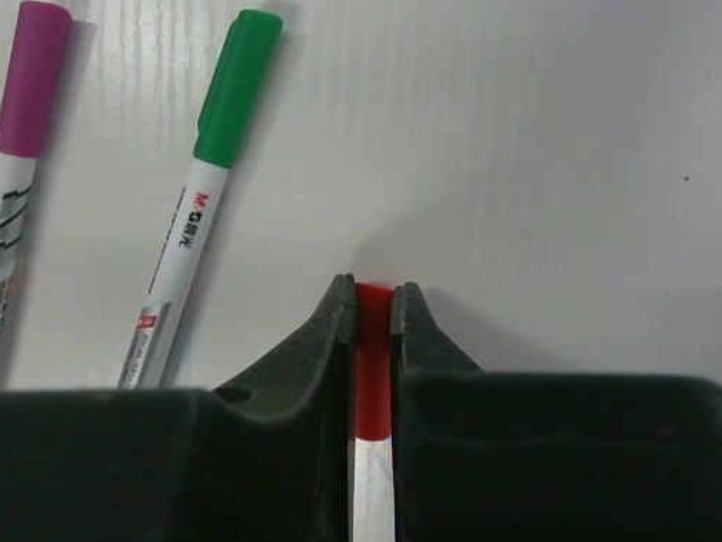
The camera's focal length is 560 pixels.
In the real world, how long is the green cap @ (253,35)? 4 centimeters
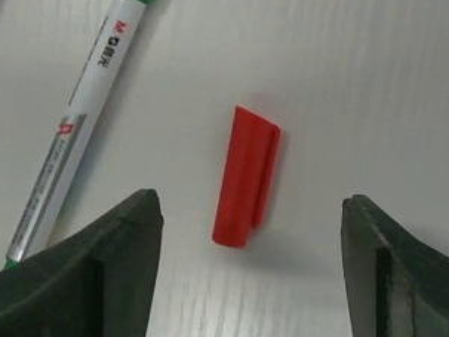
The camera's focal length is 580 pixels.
In the real world, how long is the red cap @ (254,141)? 4 centimeters
